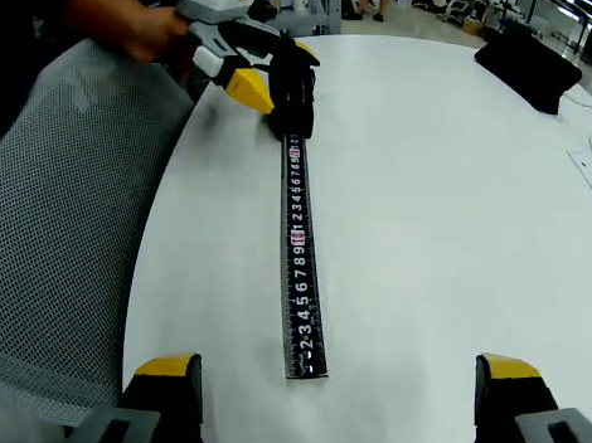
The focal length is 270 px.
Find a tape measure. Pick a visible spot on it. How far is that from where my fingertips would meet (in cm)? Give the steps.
Where the fingertips would meet: at (338, 355), depth: about 12.5 cm
Tape measure: at (304, 349), depth: about 15.1 cm
Forward = object depth - fingertip depth = 15.1 - 12.5 = 2.6 cm
Right of the fingertips: about -2.0 cm
Down from the fingertips: about 0.9 cm
Total distance = sqrt(forward^2 + right^2 + down^2) = sqrt(2.6^2 + (-2.0)^2 + 0.9^2) = 3.4 cm
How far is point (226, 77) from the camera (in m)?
0.194
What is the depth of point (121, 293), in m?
0.202
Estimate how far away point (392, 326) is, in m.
0.174
